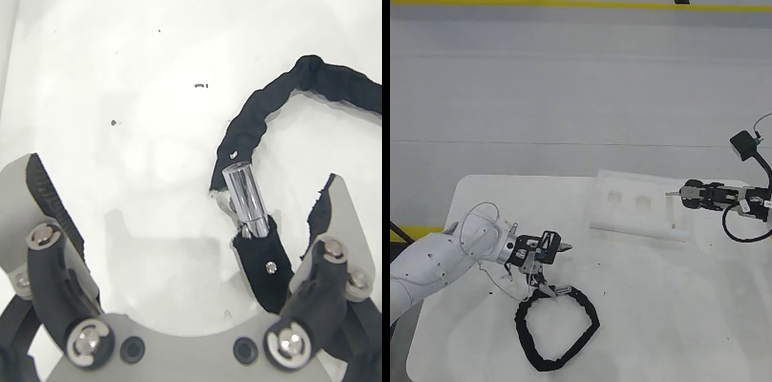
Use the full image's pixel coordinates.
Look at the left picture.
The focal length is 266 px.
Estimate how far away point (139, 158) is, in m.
0.22
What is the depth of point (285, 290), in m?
0.16
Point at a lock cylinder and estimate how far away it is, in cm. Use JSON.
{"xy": [244, 200], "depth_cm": 16.8}
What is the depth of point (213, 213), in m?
0.20
